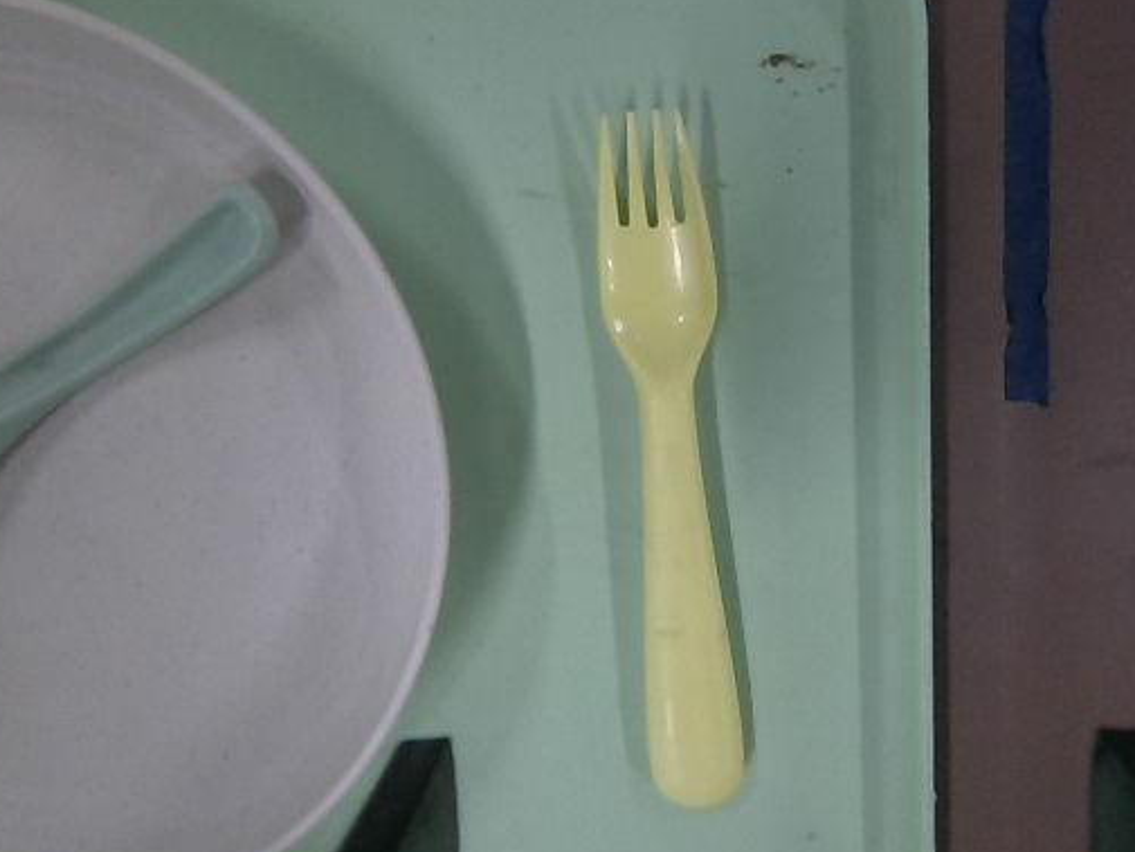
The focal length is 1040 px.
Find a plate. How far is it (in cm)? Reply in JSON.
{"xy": [207, 549], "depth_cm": 23.4}
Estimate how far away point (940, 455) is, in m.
0.24
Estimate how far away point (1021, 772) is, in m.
0.25
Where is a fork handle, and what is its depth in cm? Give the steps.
Position in the image: (693, 709)
Edges: (668, 386), (700, 805)
Span in the image = √((700 − 668)² + (805 − 386)²) = 420 px
True span ≈ 10.1 cm
Distance = focal length × true span ÷ span in the image = 1040 × 10.1 ÷ 420 = 25.0 cm
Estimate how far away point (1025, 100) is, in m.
0.23
